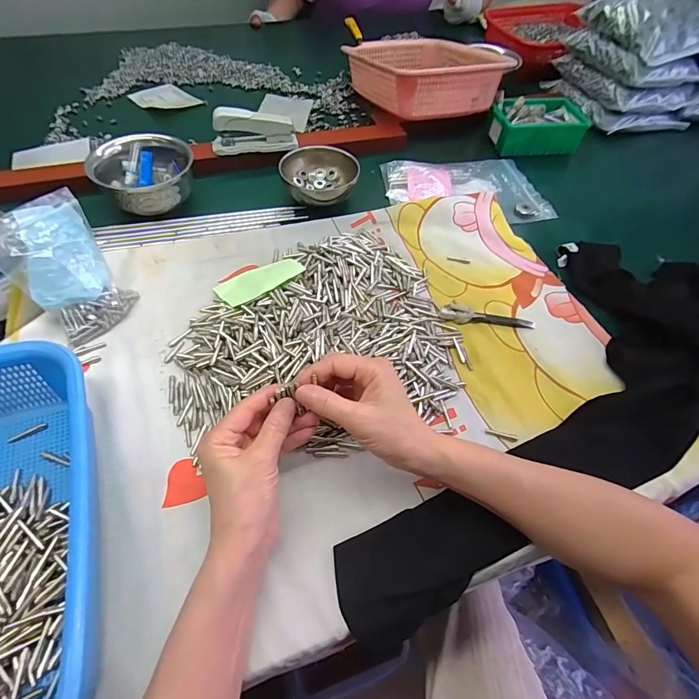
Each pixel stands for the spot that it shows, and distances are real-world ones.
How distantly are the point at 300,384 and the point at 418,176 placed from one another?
17.17 inches

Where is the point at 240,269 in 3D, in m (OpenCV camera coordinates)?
(-0.133, -0.097, 0.482)

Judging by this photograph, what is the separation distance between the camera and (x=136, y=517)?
31.5 cm

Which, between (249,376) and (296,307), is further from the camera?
(296,307)

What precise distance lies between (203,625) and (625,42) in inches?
37.18

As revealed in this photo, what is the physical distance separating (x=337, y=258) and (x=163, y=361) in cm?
22.9

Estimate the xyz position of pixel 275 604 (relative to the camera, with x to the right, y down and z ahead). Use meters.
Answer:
(-0.054, 0.184, 0.286)

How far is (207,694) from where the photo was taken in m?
0.230

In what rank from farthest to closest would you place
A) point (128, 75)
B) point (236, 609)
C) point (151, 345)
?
point (128, 75), point (151, 345), point (236, 609)

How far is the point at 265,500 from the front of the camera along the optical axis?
264 mm

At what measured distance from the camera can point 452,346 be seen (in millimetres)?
424

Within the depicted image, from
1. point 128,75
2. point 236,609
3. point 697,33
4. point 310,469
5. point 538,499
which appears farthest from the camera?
point 128,75

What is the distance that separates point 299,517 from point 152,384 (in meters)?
0.194

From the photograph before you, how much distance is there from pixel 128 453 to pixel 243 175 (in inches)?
15.41

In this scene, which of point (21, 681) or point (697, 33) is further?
point (697, 33)

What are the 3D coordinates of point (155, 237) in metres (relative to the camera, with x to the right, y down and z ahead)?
(-0.245, -0.142, 0.501)

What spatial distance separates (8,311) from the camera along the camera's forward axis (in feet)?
1.273

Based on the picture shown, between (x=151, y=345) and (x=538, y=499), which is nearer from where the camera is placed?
(x=538, y=499)

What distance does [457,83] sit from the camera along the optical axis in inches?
23.49

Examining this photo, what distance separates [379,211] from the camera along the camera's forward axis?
54.1cm

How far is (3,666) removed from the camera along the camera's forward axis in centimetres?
25.0

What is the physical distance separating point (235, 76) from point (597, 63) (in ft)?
2.161

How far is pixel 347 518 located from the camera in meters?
0.318
